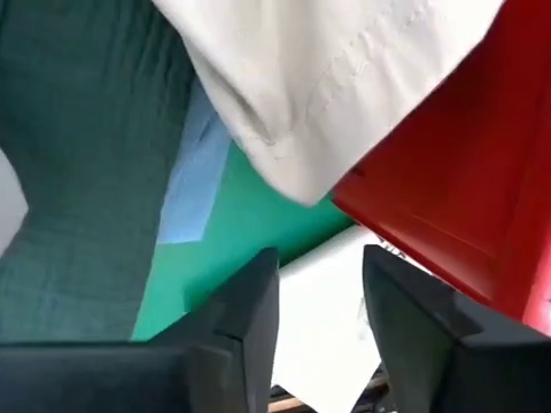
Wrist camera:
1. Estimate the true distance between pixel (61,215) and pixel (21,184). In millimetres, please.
Somewhere around 16 millimetres.
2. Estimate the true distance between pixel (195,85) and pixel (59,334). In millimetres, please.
Somewhere around 112 millimetres.
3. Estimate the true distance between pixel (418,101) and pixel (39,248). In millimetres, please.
Somewhere around 136 millimetres.
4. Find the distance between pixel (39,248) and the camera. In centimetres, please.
Maybe 13.4 centimetres.
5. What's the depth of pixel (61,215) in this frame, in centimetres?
Somewhere near 13.5 centimetres.
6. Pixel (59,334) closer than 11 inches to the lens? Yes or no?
yes
